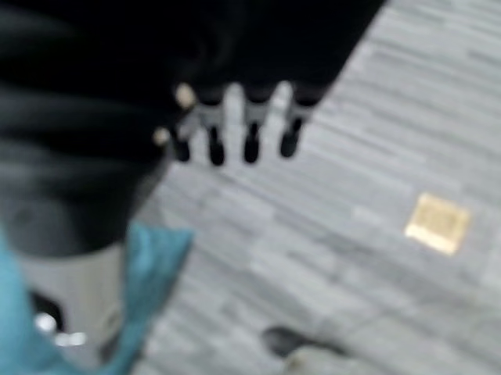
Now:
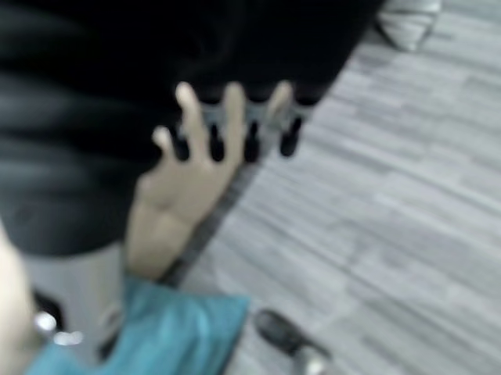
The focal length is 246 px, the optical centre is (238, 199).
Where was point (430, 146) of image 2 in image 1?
[342, 103]
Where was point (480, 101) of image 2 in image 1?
[382, 68]
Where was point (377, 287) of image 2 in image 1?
[297, 213]
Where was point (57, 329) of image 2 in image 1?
on the gripper
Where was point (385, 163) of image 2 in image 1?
hidden
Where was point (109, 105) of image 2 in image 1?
on the gripper
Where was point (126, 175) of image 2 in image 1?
on the gripper
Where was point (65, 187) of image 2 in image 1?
on the gripper
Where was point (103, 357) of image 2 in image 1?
on the gripper
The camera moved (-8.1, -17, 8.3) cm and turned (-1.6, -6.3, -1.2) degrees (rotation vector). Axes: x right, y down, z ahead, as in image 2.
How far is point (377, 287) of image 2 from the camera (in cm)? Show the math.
Match in image 1: (297, 213)
Lens distortion: small
With the camera's turn undone = (297, 213) rotated by (1.6, 6.3, 1.2) degrees = (326, 208)
Disparity in y = 208 - 287 = -79 px
Pixels from centre = 208 - 199 = 9 px
Depth = (focal length × move down - pixels from centre × move ahead) / disparity = (246 × (-17) - 9 × 8.3) / (-79) = (-4182 - 74.7) / (-79) = -4256.7 / (-79) = 53.9 cm
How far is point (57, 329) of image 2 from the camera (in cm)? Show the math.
Match in image 1: it moves with the camera, so can't triangulate
Depth by eye ≈ 12.2 cm
